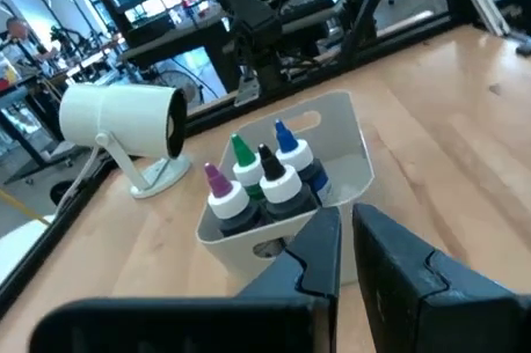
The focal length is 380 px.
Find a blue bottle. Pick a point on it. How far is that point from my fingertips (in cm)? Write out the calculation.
Where the fingertips would meet: at (341, 214), depth ≈ 11.0 cm
Blue bottle: at (295, 155), depth ≈ 28.8 cm
Ahead = object depth - fingertip depth = 28.8 - 11.0 = 17.8 cm
Right of the fingertips ≈ -1.9 cm
Down from the fingertips ≈ -1.4 cm
Total distance = √(ahead² + right² + down²) = √(17.8² + (-1.9)² + (-1.4)²) = 18.0 cm
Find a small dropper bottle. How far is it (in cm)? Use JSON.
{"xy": [248, 167], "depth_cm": 29.6}
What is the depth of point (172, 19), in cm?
122.0
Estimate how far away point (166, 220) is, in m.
0.483
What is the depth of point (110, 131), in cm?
51.2
